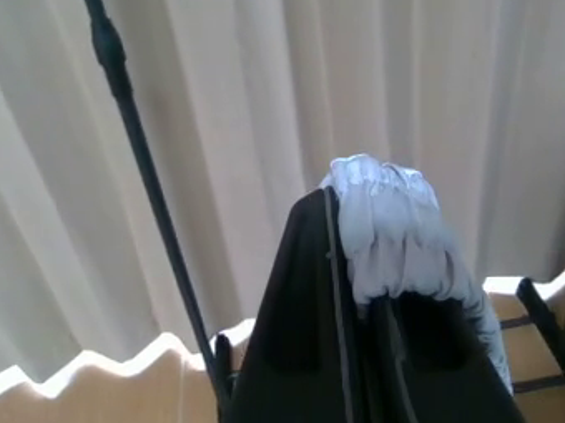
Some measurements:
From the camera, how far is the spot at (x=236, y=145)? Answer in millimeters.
1010 millimeters
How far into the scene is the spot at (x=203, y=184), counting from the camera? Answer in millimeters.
1065 millimeters
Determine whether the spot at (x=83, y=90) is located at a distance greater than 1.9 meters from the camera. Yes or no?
no
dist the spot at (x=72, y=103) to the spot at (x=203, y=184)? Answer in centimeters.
27.8 centimeters
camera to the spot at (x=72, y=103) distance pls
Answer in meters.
0.911 meters
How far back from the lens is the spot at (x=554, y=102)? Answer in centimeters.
98.4 centimeters
